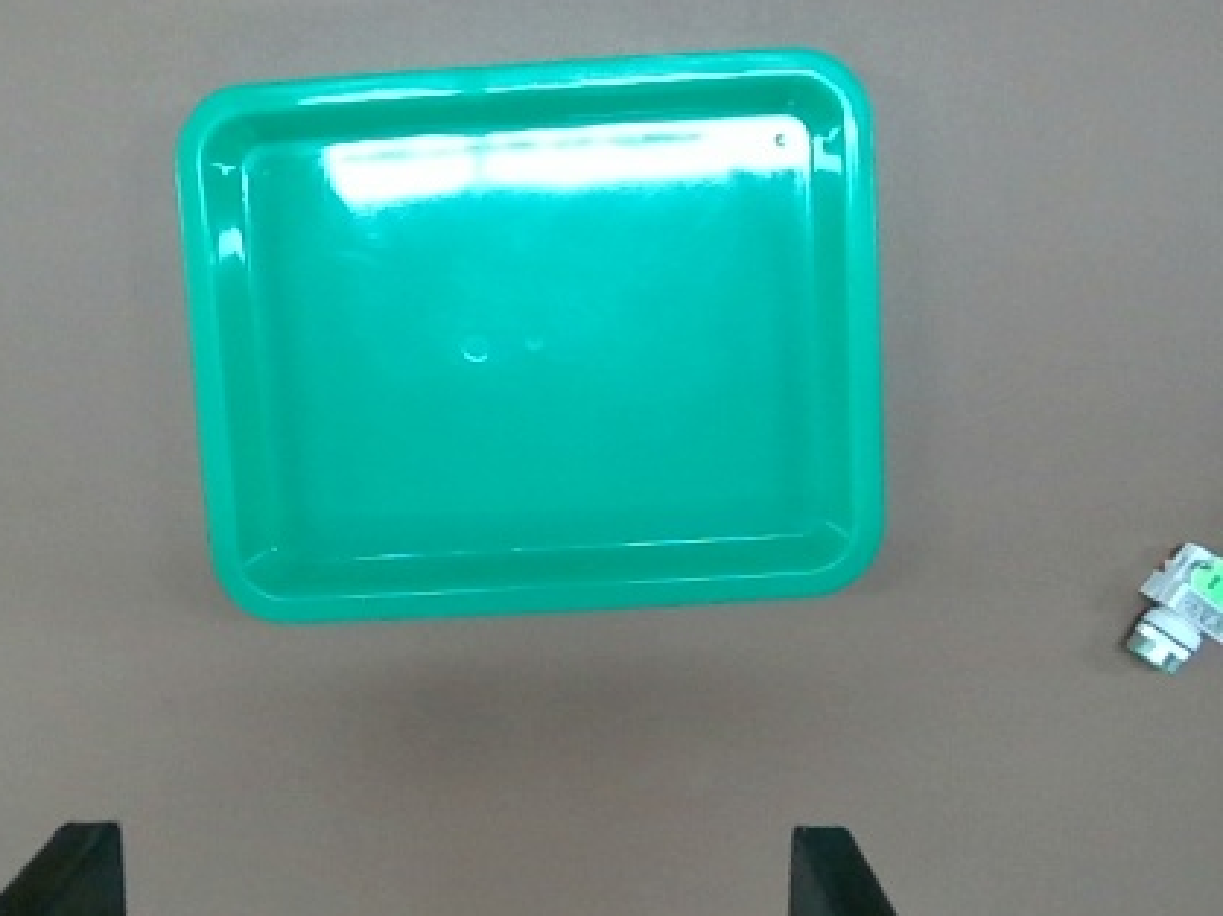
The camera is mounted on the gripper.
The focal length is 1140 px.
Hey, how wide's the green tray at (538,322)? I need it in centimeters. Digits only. 33.2
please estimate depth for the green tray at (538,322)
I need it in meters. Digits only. 0.575
